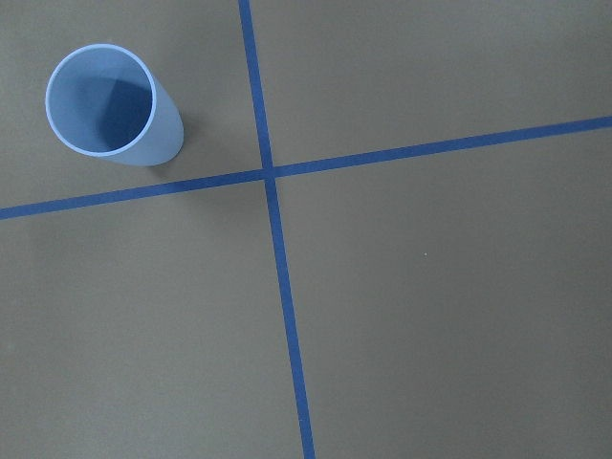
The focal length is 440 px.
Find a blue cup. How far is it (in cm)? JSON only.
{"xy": [111, 112], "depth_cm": 38.3}
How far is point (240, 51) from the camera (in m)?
0.411
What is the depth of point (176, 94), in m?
0.413
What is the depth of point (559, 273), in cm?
40.1
